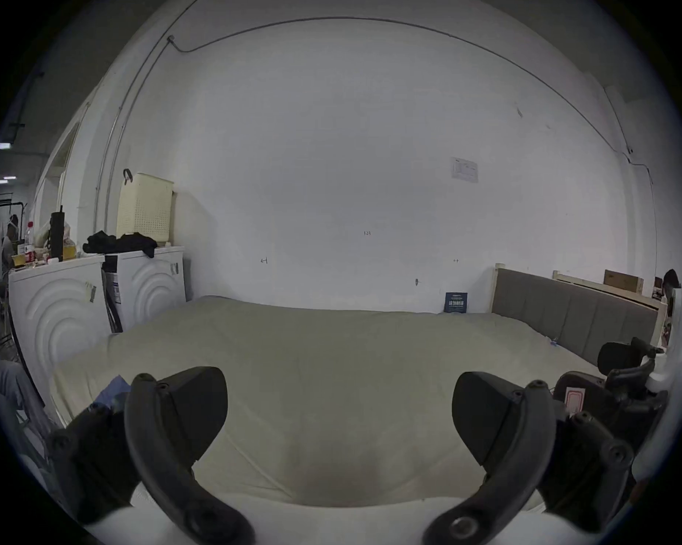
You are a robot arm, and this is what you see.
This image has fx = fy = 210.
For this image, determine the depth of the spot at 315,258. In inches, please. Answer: 50.0 in.
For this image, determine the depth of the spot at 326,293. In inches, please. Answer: 50.9 in.
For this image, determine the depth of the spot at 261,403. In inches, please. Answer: 16.6 in.
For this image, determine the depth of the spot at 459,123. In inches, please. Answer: 43.9 in.
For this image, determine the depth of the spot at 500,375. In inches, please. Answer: 19.9 in.
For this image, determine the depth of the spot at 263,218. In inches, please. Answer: 49.2 in.
